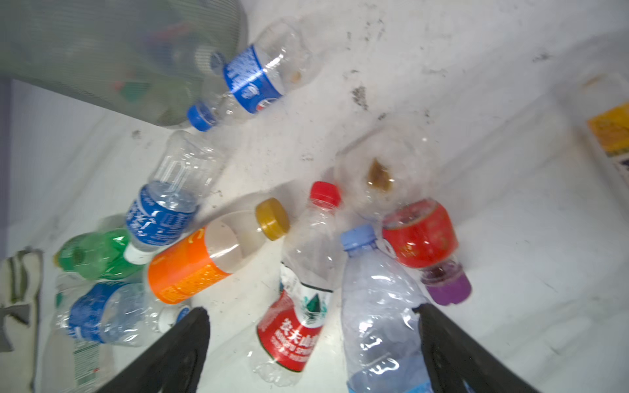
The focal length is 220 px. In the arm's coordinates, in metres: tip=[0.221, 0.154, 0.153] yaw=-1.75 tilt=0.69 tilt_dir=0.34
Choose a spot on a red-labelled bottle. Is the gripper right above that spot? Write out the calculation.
Red-labelled bottle: pixel (292, 336)
Going straight down, the gripper lands at: (353, 266)
Gap right in the image ≈ -0.045 m
Gap up in the image ≈ -0.049 m
Image right, in the arm's axes = (cos(yaw), sin(yaw)) = (cos(-1.75), sin(-1.75)) = (-0.178, -0.984)
Image up, in the arm's axes = (-sin(yaw), cos(yaw)) = (0.984, -0.178)
Move = gap right × image right + gap up × image up = -0.045 × (-0.178, -0.984) + (-0.049) × (0.984, -0.178) = (-0.040, 0.053) m
Goal = tip + move = (0.221, 0.154) + (-0.040, 0.053) = (0.181, 0.207) m
Length of the move = √((-0.040)² + 0.053²) = 0.066 m
Lined up (within 0.02 m)? 0.066 ≥ 0.02, so no
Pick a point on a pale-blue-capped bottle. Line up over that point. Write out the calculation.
Pale-blue-capped bottle: pixel (374, 306)
Going straight down, the gripper lands at: (353, 266)
Gap right in the image ≈ 0.017 m
Gap up in the image ≈ -0.026 m
Image right, in the arm's axes = (cos(yaw), sin(yaw)) = (cos(-1.75), sin(-1.75)) = (-0.178, -0.984)
Image up, in the arm's axes = (-sin(yaw), cos(yaw)) = (0.984, -0.178)
Move = gap right × image right + gap up × image up = 0.017 × (-0.178, -0.984) + (-0.026) × (0.984, -0.178) = (-0.029, -0.012) m
Goal = tip + move = (0.221, 0.154) + (-0.029, -0.012) = (0.192, 0.142) m
Length of the move = √((-0.029)² + (-0.012)²) = 0.031 m
Lined up already (within 0.02 m)? 0.031 ≥ 0.02, so no
